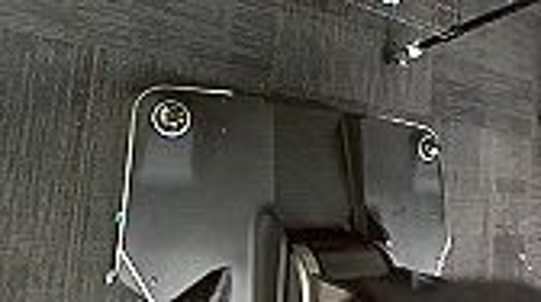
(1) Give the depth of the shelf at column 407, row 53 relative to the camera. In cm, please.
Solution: ~91.7 centimetres
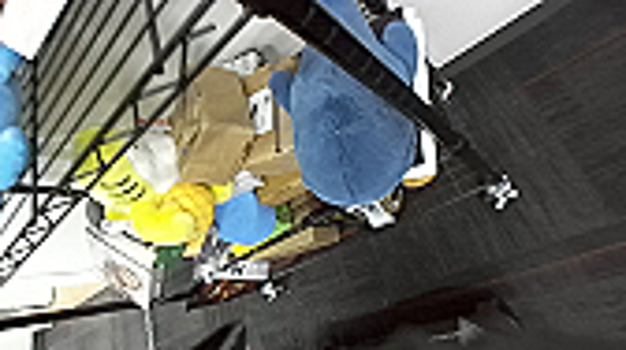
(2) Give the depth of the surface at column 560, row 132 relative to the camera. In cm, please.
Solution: ~88.3 centimetres
